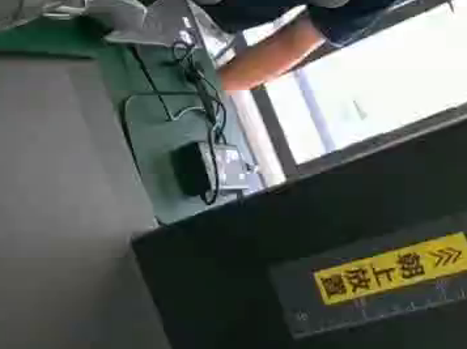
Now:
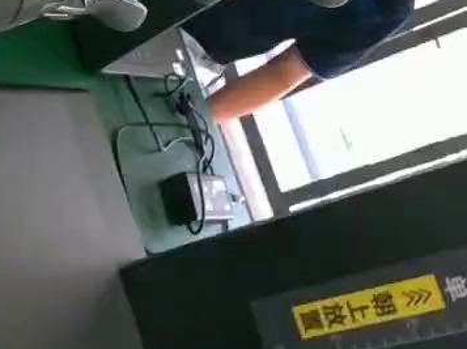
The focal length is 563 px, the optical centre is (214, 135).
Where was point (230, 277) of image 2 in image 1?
[247, 244]
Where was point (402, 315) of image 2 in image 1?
[430, 276]
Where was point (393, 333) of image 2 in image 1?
[421, 296]
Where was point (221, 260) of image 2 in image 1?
[237, 227]
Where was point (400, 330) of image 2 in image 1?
[429, 291]
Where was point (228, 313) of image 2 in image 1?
[246, 281]
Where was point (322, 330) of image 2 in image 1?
[346, 295]
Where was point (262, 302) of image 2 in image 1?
[281, 269]
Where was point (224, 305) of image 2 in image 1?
[242, 273]
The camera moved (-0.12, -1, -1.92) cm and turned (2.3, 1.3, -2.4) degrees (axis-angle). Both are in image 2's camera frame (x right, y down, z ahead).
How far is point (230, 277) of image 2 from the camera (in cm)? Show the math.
In image 1: (247, 244)
Lens distortion: small
With the camera's turn undone = (247, 244) rotated by (-2.3, -1.3, 2.4) degrees = (229, 269)
Shift in y = 269 - 277 = -8 px, too small to triangulate
Depth: about 37.2 cm
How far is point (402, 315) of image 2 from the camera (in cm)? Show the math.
In image 1: (430, 276)
Lens distortion: small
With the camera's turn undone = (430, 276) rotated by (-2.3, -1.3, 2.4) degrees = (411, 308)
Shift in x = 411 - 402 = 9 px, too small to triangulate
Depth: about 33.5 cm
